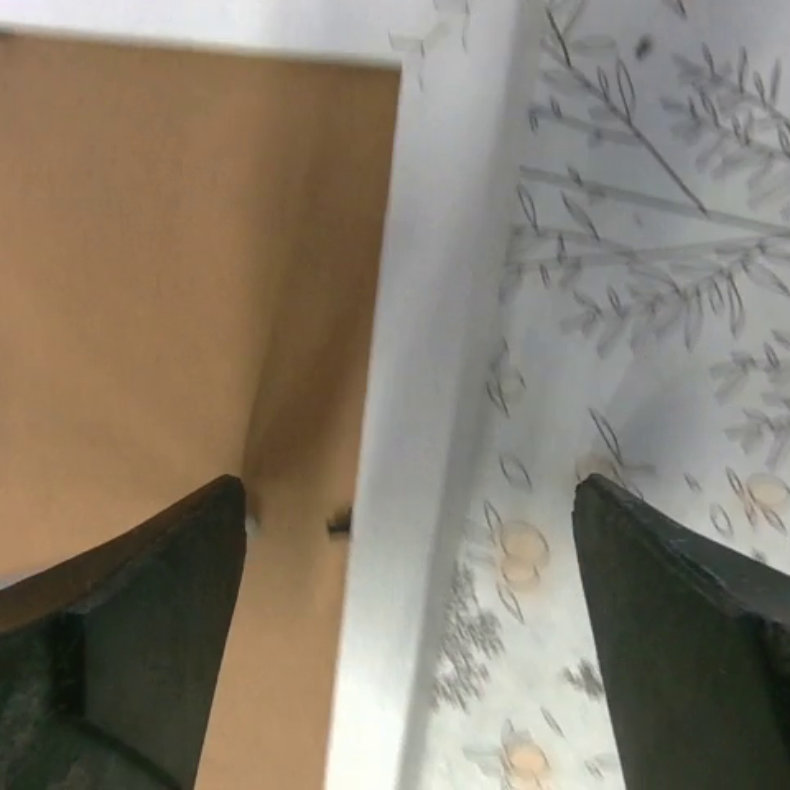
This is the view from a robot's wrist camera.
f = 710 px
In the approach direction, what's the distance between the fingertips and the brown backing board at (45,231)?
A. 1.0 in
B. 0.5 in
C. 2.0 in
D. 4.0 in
C

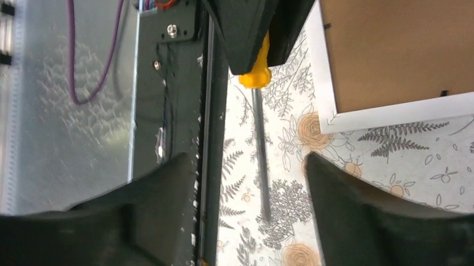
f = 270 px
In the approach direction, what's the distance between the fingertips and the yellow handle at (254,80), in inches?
0.8 in

